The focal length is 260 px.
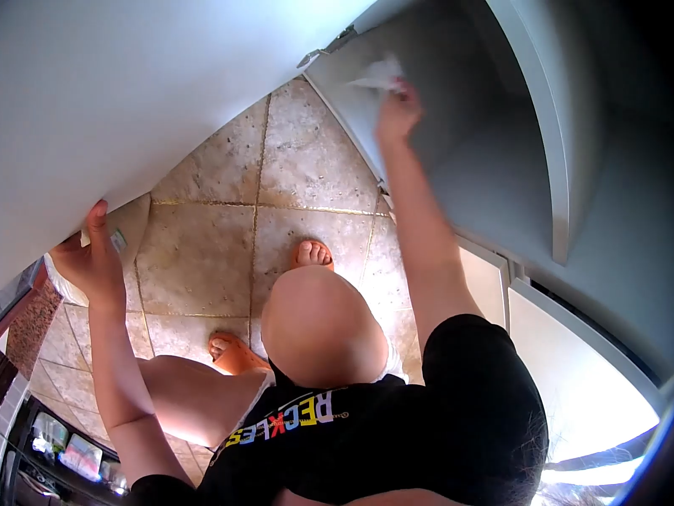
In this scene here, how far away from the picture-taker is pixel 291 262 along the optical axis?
62.0 cm

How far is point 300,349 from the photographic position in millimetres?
244

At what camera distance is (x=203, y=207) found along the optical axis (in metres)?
0.507

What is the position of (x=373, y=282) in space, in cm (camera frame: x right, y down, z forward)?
(10.8, 8.6, 74.7)

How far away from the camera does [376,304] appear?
790 mm

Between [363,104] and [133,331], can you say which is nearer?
[363,104]

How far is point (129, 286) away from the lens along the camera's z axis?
0.501m

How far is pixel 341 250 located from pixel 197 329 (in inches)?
17.60

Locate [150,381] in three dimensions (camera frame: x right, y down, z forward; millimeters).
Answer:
(-294, 215, 302)

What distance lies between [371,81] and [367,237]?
401 mm

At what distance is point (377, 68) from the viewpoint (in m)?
0.358

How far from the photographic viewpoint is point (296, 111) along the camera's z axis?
0.503 meters

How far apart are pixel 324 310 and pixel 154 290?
20.47 inches

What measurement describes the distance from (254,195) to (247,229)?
79 mm

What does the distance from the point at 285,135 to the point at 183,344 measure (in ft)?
2.036

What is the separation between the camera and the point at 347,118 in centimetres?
41.3

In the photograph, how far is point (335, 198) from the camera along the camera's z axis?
0.608 m

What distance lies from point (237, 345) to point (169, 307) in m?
0.207

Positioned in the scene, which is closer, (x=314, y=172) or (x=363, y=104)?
(x=363, y=104)

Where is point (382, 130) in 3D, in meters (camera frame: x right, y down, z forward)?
(0.073, -0.180, 0.354)
